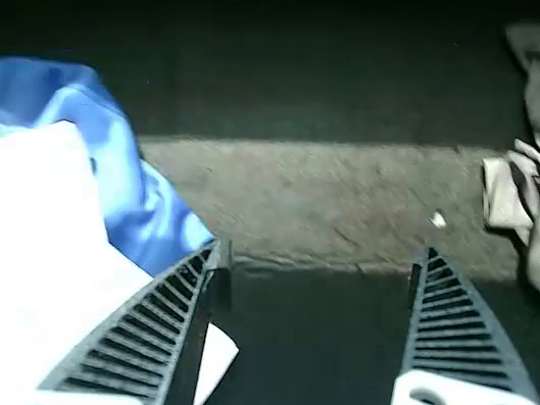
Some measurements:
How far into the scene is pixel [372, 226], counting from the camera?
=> The distance between the camera and pixel [372, 226] comes out to 37 cm.
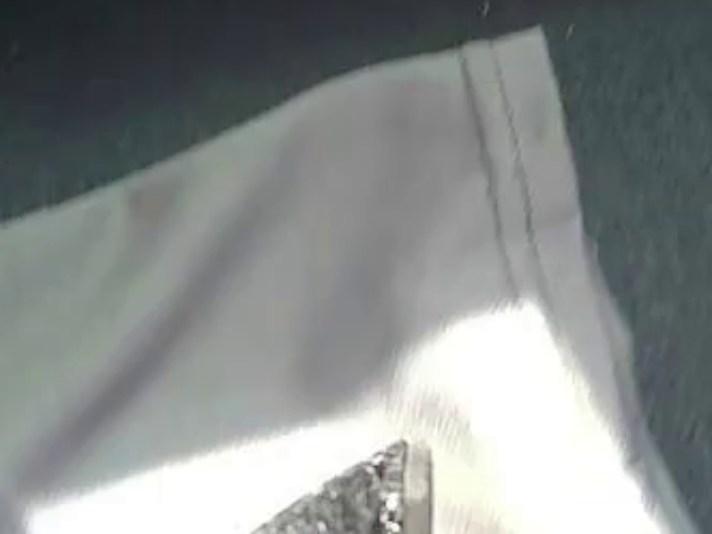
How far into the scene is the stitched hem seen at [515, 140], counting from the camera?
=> The distance between the camera and the stitched hem seen at [515, 140] comes out to 26 cm.
